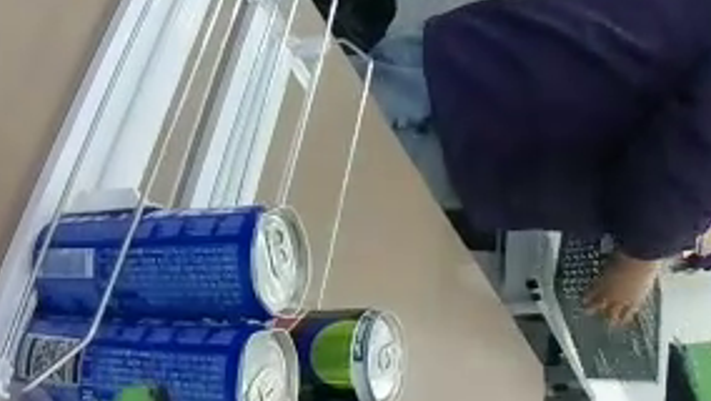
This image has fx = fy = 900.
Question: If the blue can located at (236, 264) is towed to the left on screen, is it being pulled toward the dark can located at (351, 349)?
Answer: no

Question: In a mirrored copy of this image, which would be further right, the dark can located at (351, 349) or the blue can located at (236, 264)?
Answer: the blue can

